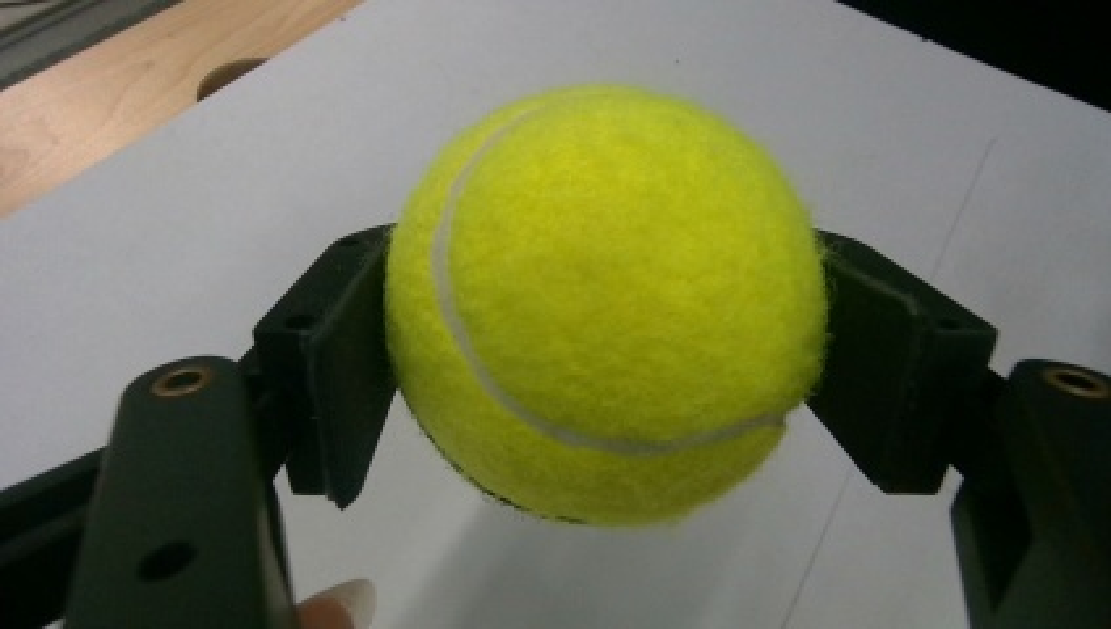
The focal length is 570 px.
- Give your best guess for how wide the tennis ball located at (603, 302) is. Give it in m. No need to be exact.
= 0.07
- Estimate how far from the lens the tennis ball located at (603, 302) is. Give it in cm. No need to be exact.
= 8
